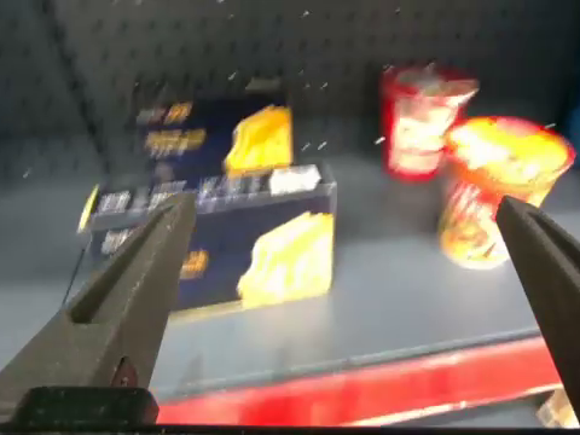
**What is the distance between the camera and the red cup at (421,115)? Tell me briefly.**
Looks like 38.9 centimeters.

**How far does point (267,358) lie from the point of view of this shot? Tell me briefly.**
Around 27.9 centimeters.

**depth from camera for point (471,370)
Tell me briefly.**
Roughly 27.3 centimeters from the viewpoint.

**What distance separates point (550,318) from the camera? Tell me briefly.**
Close to 9.1 centimeters.

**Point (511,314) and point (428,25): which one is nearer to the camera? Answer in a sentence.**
The nearer one is point (511,314).

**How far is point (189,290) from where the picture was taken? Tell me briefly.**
About 29.1 centimeters.

